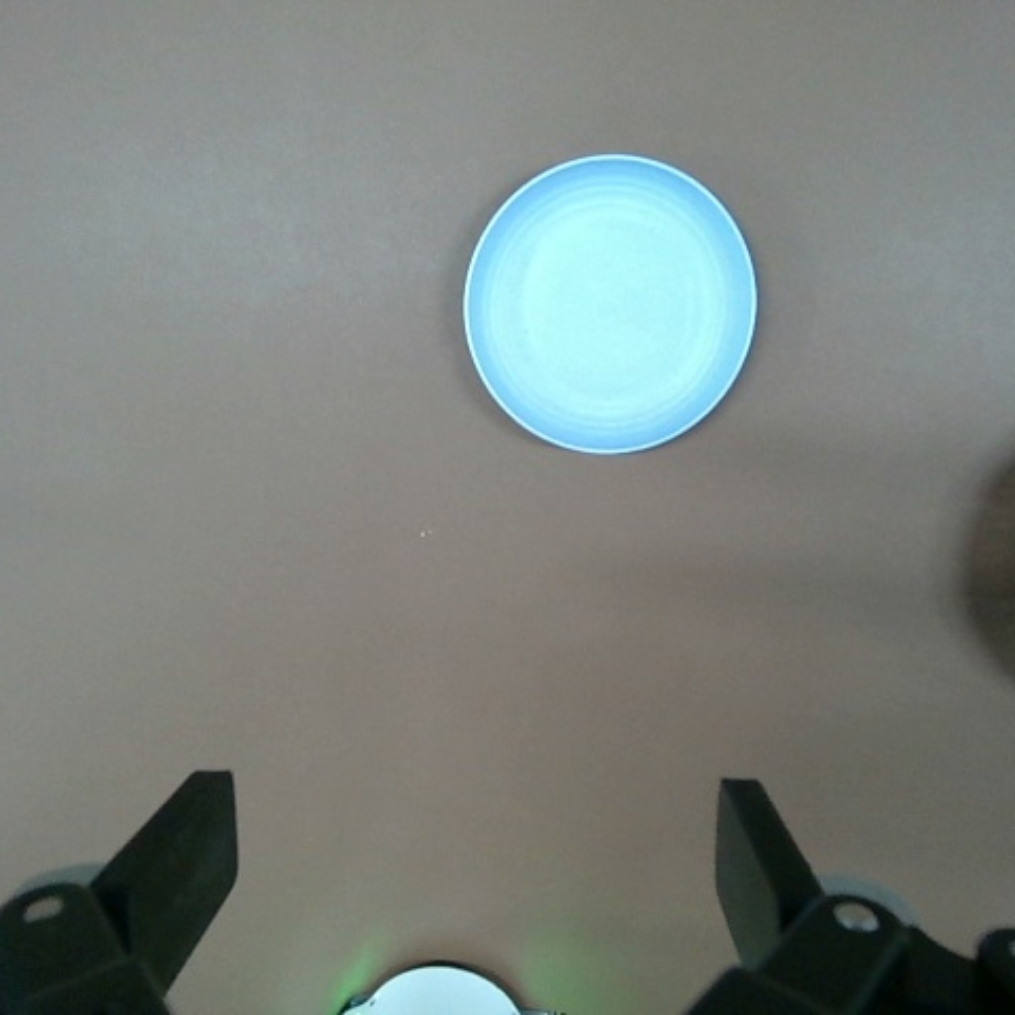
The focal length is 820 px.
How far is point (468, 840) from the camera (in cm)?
68.9
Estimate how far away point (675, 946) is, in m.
0.70
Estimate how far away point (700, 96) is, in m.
0.55
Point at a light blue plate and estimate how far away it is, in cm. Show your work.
Location: (610, 280)
Opposite edges: (543, 438), (677, 169)
Size in the image = √((677 − 543)² + (438 − 169)²) = 301 px
Actual size ≈ 20.0 cm
Depth = focal length × actual size ÷ size in the image = 820 × 20.0 ÷ 301 = 54.5 cm
